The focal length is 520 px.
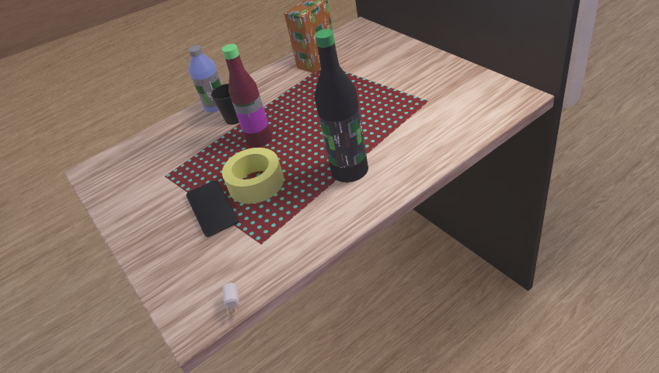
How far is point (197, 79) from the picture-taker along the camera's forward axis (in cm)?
123.5

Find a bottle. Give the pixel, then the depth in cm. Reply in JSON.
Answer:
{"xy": [246, 100], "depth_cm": 107.8}

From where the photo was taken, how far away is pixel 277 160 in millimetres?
1041

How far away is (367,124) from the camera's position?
115.5 centimetres

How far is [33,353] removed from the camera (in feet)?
5.692

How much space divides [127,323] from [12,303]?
506 millimetres

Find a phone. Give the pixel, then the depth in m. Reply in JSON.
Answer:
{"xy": [211, 208], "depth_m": 1.030}

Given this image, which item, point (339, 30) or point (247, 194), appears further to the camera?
point (339, 30)

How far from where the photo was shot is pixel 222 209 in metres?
1.023

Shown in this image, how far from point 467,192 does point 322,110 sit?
0.793 metres

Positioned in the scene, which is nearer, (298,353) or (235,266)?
(235,266)

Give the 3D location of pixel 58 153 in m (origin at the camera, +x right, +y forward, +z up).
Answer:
(-1.339, 2.580, 0.163)

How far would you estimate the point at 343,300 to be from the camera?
5.514 ft

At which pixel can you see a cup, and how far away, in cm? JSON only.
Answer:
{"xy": [224, 104], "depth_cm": 119.5}

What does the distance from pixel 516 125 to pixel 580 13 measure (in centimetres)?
109.1

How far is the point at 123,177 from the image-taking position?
1.166 metres

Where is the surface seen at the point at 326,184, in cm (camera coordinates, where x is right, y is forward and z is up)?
(-0.7, 103.7, 0.4)

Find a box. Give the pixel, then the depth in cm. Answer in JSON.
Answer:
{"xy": [305, 31], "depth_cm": 126.9}

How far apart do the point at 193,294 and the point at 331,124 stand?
0.381 m

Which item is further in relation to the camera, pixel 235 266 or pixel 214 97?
pixel 214 97

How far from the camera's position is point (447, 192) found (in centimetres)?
166.6
